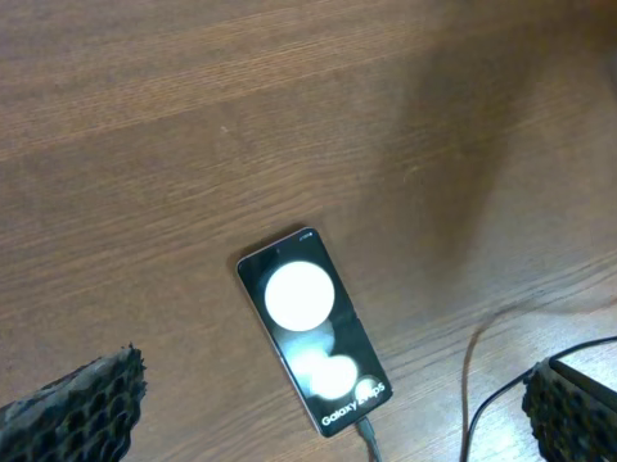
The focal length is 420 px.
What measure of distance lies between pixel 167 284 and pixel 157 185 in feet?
0.25

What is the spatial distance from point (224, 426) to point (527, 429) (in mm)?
285

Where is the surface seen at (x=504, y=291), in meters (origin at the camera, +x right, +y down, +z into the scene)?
(0.186, 0.058, 0.381)

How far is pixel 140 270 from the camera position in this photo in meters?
0.32

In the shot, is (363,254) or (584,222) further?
(584,222)

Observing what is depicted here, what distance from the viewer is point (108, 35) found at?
12.70 inches

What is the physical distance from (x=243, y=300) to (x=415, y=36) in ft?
0.91

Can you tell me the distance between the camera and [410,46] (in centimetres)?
36.7

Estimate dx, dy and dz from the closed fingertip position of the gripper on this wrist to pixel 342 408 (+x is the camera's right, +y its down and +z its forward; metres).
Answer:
(0.021, 0.114, 0.249)

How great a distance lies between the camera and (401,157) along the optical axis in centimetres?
36.4

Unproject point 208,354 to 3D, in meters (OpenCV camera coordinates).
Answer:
(-0.076, 0.096, 0.331)

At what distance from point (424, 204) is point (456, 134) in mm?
74

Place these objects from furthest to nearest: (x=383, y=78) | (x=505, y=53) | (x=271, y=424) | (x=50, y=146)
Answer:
(x=505, y=53) > (x=383, y=78) > (x=271, y=424) > (x=50, y=146)

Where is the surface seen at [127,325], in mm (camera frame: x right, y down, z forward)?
(-133, 70, 322)

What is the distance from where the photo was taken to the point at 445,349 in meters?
0.37

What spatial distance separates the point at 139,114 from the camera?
1.068ft

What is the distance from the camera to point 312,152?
35.0 cm

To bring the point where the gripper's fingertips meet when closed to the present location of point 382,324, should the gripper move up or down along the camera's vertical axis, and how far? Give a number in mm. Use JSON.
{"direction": "down", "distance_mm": 47}

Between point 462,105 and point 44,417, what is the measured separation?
0.39 meters

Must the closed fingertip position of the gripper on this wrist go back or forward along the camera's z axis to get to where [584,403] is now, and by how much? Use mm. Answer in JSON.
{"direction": "back", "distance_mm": 21}

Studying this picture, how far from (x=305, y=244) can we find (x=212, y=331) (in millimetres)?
99

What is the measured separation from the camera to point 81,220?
1.041ft

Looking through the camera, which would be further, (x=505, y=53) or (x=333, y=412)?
(x=505, y=53)

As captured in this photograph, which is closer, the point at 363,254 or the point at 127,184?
the point at 127,184

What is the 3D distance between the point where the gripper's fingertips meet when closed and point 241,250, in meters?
0.25

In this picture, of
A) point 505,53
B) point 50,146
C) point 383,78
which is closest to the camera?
point 50,146

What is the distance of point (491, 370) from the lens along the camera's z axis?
0.38 m
